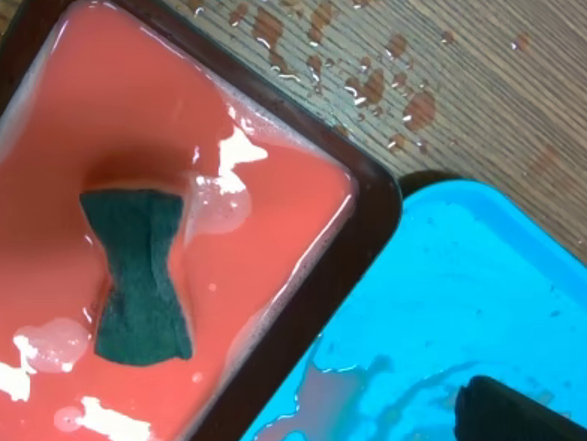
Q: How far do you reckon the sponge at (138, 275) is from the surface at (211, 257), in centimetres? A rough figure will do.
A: 5 centimeters
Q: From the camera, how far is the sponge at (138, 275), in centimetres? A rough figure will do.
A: 22 centimeters
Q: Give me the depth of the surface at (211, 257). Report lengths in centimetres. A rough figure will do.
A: 26 centimeters
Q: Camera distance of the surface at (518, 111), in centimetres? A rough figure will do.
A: 29 centimeters
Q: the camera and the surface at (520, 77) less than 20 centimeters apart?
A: no
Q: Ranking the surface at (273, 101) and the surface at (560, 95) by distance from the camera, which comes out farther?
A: the surface at (560, 95)
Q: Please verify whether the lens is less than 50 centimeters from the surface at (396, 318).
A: yes
